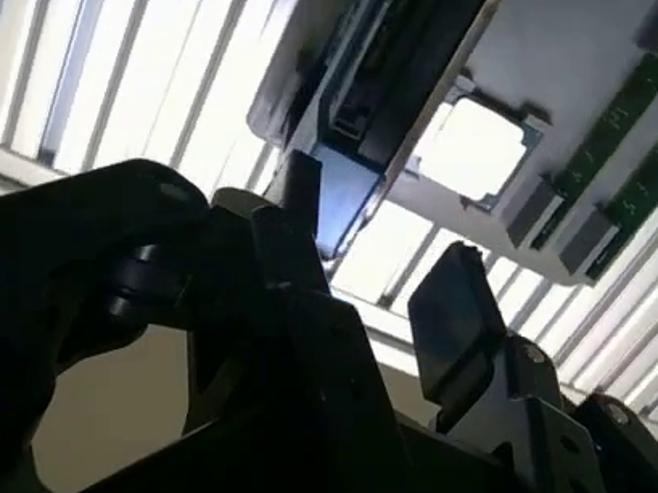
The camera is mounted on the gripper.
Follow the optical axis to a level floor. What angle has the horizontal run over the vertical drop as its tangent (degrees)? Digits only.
28

